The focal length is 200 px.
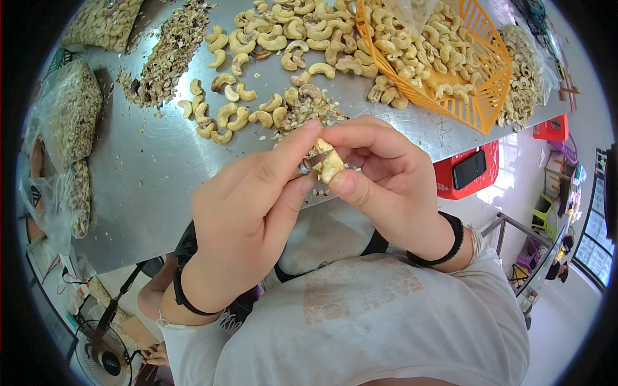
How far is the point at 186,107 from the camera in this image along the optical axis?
0.564 feet

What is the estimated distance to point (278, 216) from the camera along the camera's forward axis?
12.0 cm

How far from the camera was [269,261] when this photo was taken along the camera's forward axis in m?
0.121

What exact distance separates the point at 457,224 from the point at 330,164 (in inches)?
6.47

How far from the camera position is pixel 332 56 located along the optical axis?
0.171 meters

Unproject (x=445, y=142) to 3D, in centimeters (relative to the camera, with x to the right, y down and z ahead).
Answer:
(17.4, -7.0, 22.3)

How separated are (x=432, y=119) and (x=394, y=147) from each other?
0.523 ft

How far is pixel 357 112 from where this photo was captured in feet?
0.662

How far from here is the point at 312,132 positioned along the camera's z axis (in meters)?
0.102

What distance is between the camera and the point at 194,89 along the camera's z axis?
0.543 feet

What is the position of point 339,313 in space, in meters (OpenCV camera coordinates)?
(0.018, 0.104, 0.150)

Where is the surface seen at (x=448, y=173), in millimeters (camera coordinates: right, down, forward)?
(387, -61, 494)

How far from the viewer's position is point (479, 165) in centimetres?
47.7

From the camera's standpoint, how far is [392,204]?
0.115m

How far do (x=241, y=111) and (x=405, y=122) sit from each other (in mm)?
185
